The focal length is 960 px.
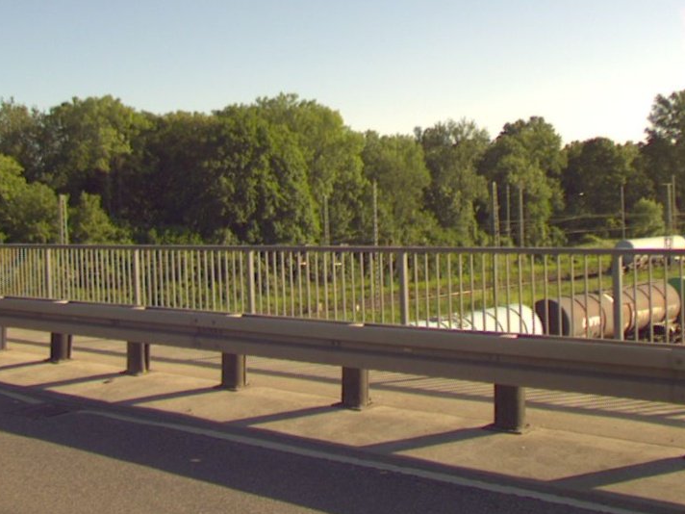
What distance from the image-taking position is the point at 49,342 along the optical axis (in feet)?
37.1

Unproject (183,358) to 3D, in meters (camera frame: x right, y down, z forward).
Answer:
(-1.63, 1.00, 9.69)

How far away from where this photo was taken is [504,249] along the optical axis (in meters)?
9.53

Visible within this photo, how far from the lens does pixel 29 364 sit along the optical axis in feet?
32.2

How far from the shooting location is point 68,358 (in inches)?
392

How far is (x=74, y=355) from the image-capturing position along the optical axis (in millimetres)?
10046

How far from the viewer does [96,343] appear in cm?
1103

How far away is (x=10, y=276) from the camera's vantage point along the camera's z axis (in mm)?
15833

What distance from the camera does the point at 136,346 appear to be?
8.96 meters

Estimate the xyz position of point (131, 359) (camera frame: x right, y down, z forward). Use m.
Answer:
(-2.19, 1.02, 9.79)

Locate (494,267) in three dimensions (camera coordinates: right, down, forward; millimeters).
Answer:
(1458, 89, 9549)

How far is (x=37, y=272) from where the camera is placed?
611 inches
